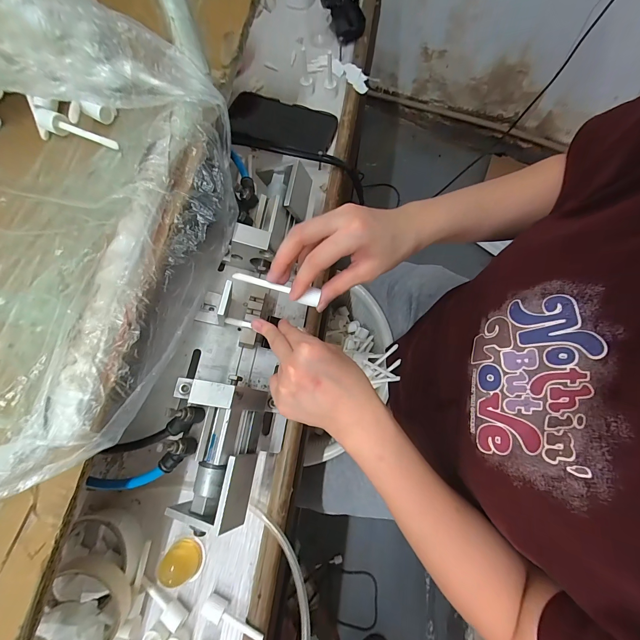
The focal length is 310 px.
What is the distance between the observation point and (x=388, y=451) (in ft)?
0.826

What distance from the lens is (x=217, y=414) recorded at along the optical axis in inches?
10.73

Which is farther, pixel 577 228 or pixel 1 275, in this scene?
pixel 1 275

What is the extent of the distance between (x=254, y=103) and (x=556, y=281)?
0.516 meters

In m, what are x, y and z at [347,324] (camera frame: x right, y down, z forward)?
(0.055, 0.010, 0.632)

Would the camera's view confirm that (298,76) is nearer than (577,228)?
No

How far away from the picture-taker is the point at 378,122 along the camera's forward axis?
1400 millimetres

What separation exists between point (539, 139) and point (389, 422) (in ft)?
4.844

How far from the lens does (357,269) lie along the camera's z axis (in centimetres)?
27.5

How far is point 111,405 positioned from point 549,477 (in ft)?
0.958

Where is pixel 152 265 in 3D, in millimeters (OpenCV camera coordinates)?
(-130, -42, 239)

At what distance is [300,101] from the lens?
1.567 ft

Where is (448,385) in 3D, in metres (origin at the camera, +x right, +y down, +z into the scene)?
(0.131, 0.067, 0.316)

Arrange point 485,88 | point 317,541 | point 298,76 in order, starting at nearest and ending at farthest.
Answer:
point 298,76 < point 317,541 < point 485,88

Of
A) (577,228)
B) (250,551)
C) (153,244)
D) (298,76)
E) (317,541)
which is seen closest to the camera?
(577,228)

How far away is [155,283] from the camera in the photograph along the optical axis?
0.238 metres

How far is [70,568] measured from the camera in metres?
0.286

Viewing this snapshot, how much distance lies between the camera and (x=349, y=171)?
45.0 centimetres

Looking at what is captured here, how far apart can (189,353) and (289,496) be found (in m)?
0.191

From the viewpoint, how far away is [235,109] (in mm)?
523

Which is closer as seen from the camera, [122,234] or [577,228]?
[577,228]

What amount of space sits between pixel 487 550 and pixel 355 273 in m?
0.242

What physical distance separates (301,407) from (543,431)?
167 millimetres
